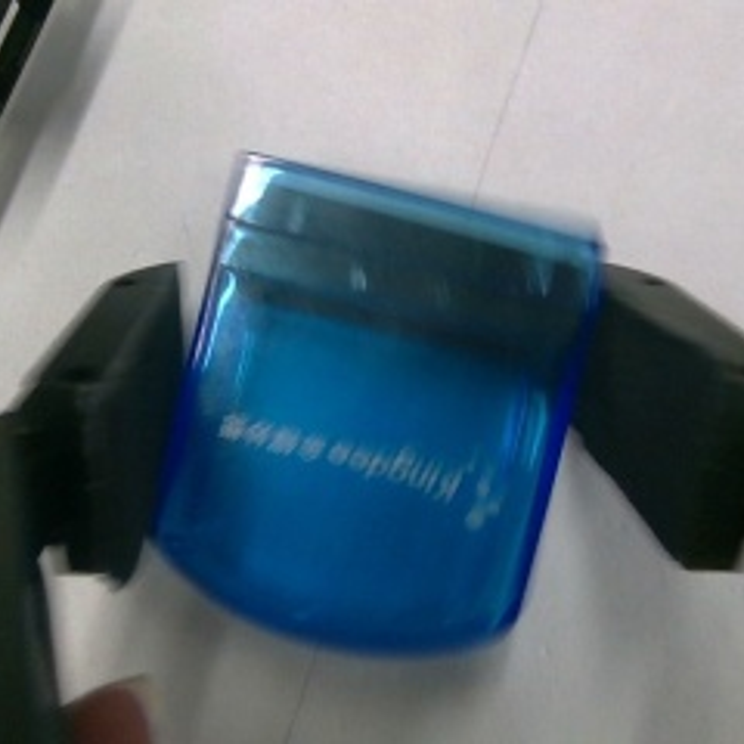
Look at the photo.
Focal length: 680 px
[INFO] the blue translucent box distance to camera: 8cm
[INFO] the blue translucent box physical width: 5cm
